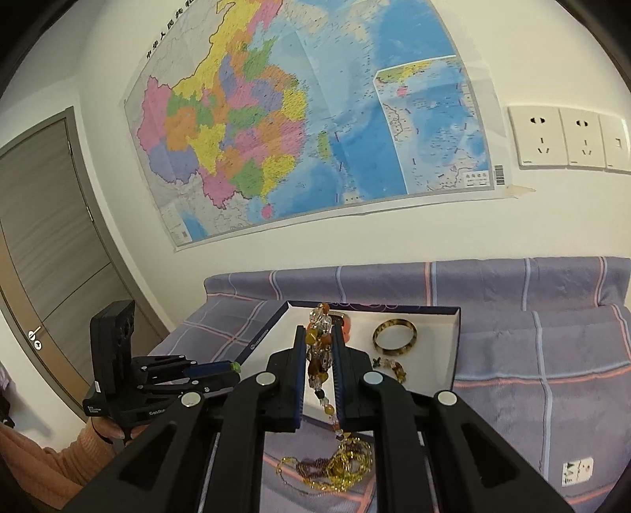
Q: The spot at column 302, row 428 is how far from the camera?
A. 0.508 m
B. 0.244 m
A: B
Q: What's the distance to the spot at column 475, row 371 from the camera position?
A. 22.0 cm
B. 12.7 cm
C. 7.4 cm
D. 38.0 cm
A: A
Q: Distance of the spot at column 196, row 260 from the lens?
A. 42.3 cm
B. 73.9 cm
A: B
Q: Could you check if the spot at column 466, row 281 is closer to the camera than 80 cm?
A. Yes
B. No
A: A
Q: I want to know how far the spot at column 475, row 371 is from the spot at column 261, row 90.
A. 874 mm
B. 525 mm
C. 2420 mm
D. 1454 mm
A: B
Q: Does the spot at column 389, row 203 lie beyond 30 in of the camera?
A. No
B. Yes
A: A
